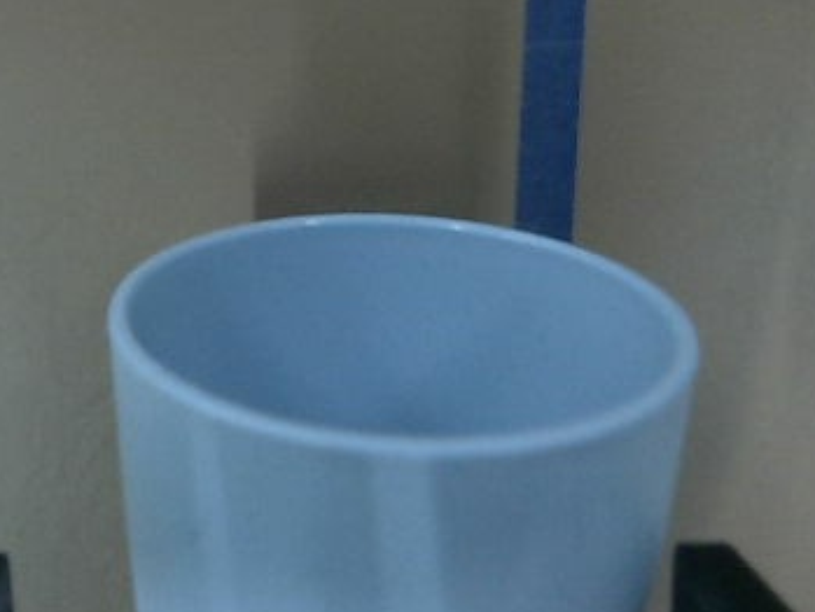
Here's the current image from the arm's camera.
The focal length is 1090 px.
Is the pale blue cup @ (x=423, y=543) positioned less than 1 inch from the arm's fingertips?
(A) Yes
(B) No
B
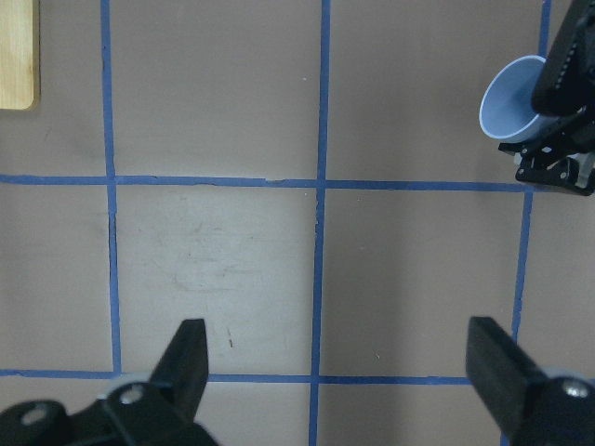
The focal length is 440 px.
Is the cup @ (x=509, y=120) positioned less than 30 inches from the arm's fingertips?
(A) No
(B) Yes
B
